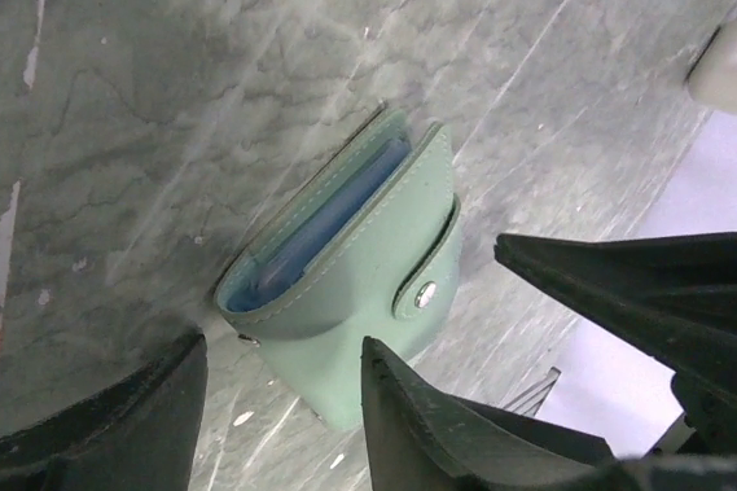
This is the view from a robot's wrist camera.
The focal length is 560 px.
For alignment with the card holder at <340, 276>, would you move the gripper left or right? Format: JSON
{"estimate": "right"}
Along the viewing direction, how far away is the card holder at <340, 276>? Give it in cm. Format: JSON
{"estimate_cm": 15.0}
